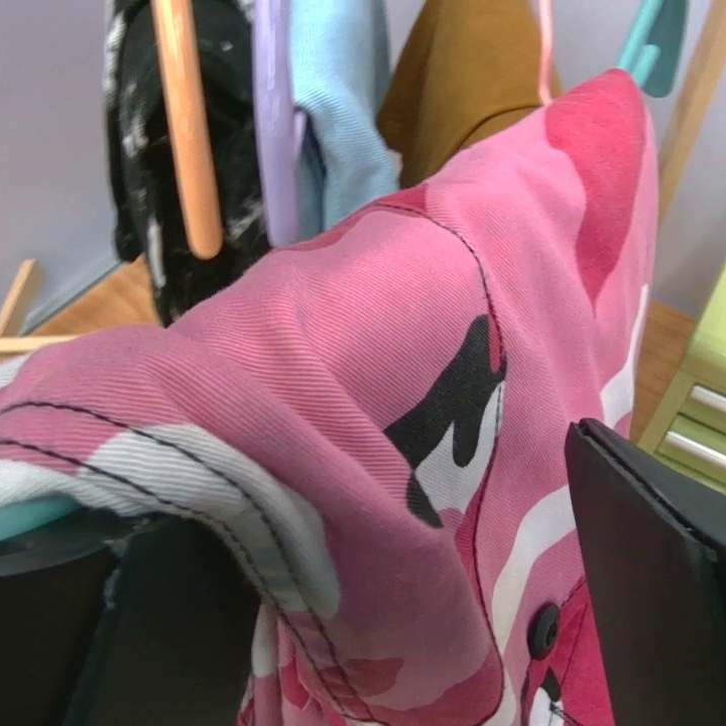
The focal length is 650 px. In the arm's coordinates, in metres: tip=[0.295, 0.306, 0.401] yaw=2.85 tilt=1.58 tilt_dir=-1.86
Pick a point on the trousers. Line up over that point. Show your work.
Trousers: pixel (397, 379)
Spot straight below the gripper: (425, 435)
Offset right in the image ~ -0.005 m
Offset up in the image ~ -0.008 m (as if seen from straight overhead; perspective puts the point's pixel above the landing spot)
Image right, in the arm's axes = (cos(yaw), sin(yaw)) = (cos(2.85), sin(2.85)) = (-0.958, 0.287)
Image up, in the arm's axes = (-sin(yaw), cos(yaw)) = (-0.287, -0.958)
Move = offset right * image right + offset up * image up = -0.005 * (-0.958, 0.287) + (-0.008) * (-0.287, -0.958) = (0.007, 0.006) m
Target = tip + move = (0.295, 0.306) + (0.007, 0.006) = (0.302, 0.312) m
Distance to move = sqrt(0.007**2 + 0.006**2) = 0.009 m
Lined up to begin with (within 0.02 m)? 0.009 < 0.02, so yes
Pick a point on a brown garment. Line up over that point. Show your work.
Brown garment: pixel (467, 68)
Spot straight below the gripper: (425, 435)
Offset right in the image ~ 0.022 m
Offset up in the image ~ 0.271 m
Image right, in the arm's axes = (cos(yaw), sin(yaw)) = (cos(2.85), sin(2.85)) = (-0.958, 0.287)
Image up, in the arm's axes = (-sin(yaw), cos(yaw)) = (-0.287, -0.958)
Move = offset right * image right + offset up * image up = 0.022 * (-0.958, 0.287) + 0.271 * (-0.287, -0.958) = (-0.099, -0.253) m
Target = tip + move = (0.295, 0.306) + (-0.099, -0.253) = (0.196, 0.053) m
Distance to move = sqrt((-0.099)**2 + (-0.253)**2) = 0.272 m
Lined up to begin with (within 0.02 m)? 0.272 >= 0.02, so no
